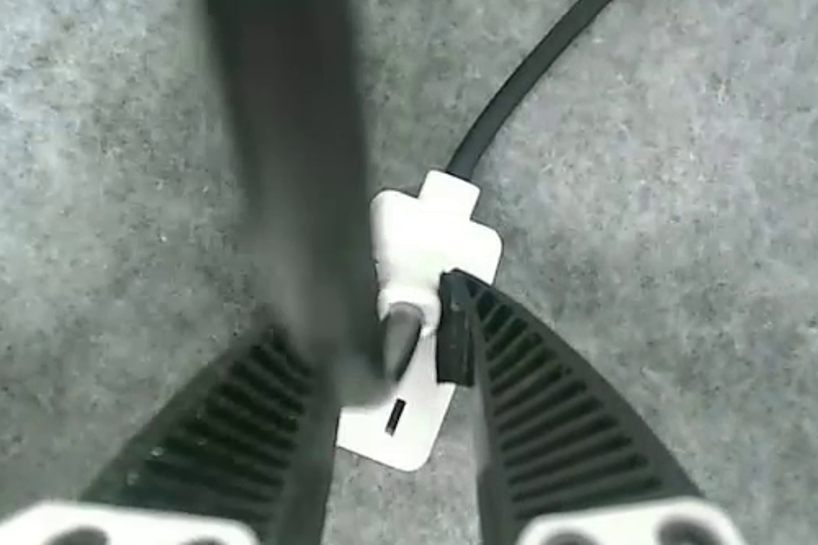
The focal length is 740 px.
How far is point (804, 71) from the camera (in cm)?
16.0
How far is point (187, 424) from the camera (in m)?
0.088
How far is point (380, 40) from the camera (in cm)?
15.8
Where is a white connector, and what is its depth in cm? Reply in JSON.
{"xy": [431, 243], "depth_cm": 14.0}
